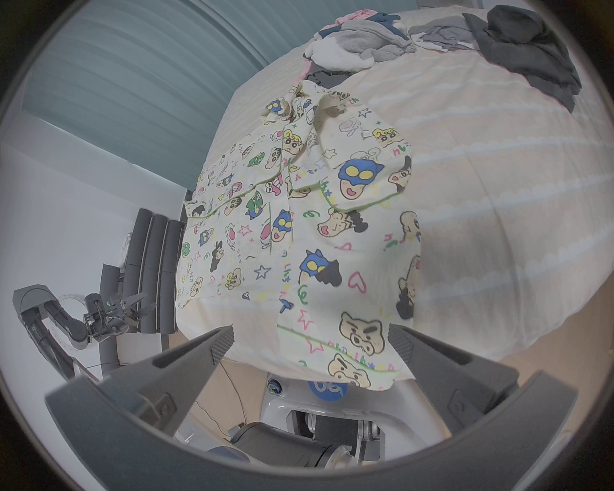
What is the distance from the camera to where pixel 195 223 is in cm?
41.9

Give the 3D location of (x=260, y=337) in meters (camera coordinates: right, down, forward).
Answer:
(-0.068, 0.134, 0.218)

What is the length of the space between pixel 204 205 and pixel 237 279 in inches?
11.85

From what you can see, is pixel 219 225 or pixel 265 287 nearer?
pixel 265 287

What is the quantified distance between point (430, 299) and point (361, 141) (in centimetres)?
22.2

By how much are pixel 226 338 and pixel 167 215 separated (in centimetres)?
214.6

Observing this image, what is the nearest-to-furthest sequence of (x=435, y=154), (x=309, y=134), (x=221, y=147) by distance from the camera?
1. (x=435, y=154)
2. (x=309, y=134)
3. (x=221, y=147)

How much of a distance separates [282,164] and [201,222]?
0.284m

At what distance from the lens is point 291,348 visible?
18.8cm

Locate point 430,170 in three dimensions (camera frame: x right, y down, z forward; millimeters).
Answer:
(147, -89, 159)

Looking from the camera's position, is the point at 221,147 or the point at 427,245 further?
the point at 221,147

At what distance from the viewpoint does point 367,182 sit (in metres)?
0.171

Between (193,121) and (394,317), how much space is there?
1.873 meters

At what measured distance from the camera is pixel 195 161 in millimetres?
1485

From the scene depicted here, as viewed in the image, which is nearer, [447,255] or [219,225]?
[447,255]

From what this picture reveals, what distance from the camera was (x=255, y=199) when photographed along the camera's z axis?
29.3 centimetres

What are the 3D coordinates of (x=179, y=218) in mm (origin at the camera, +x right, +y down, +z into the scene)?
(-1528, -323, 1665)

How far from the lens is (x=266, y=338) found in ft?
0.696

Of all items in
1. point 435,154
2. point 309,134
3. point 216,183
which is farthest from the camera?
point 216,183

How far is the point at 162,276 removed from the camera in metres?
1.300

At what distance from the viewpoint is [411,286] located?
13.8 cm

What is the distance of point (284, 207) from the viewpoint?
9.92 inches

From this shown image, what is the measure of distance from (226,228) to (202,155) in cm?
175.9
